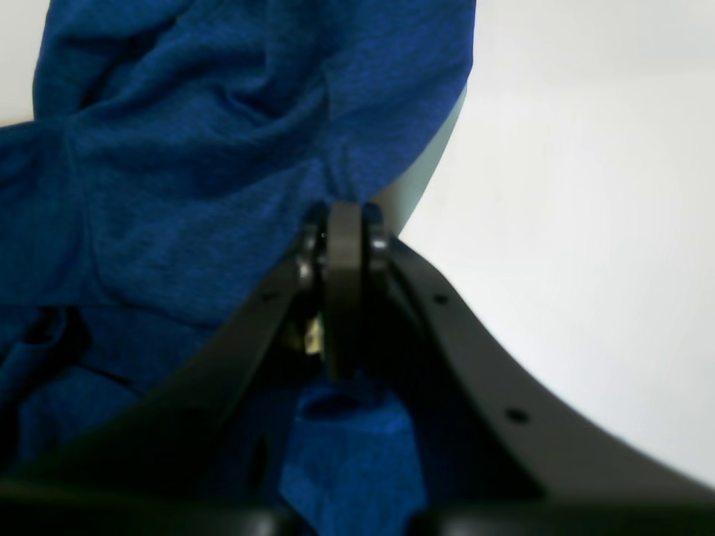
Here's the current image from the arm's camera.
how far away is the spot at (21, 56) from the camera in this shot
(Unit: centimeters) 17.6 cm.
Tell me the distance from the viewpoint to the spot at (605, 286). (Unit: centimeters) 16.0 cm.
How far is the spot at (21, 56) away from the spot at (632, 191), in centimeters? 26.2 cm.
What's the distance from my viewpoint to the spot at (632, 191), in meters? 0.156 m.
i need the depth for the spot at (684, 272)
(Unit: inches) 6.1 in.
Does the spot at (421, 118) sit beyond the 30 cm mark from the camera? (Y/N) N.
